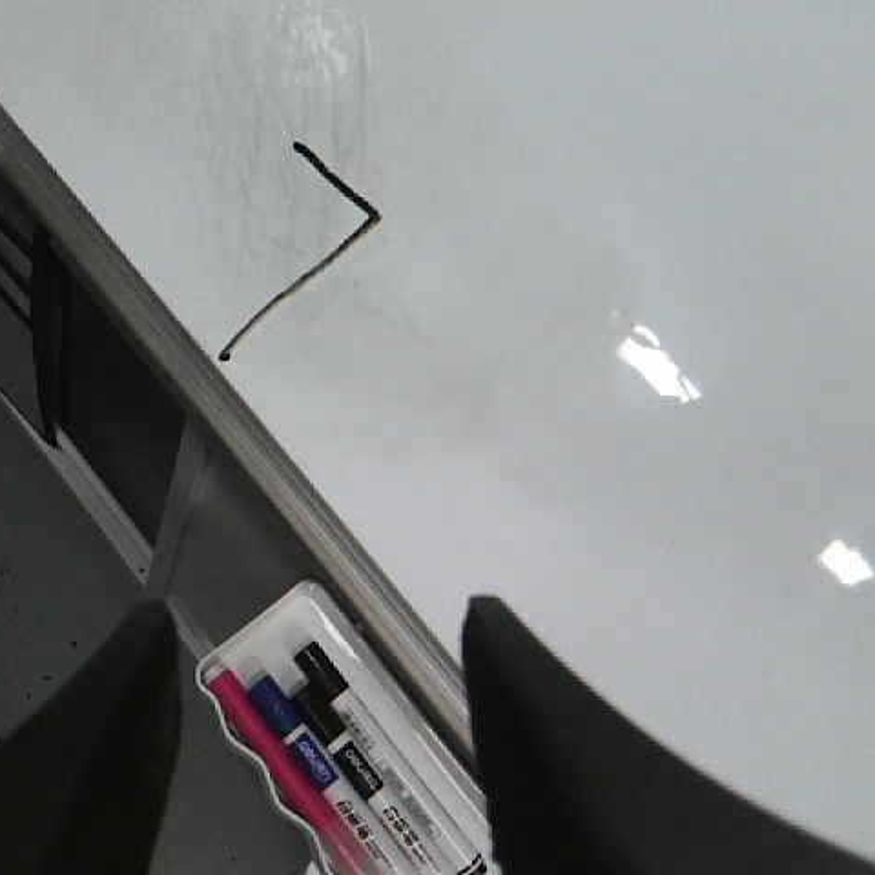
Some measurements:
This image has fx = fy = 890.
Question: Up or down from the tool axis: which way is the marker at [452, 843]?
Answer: down

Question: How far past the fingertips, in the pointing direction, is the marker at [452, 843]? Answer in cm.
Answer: 25.0

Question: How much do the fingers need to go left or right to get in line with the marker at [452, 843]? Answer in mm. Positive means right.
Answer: 64

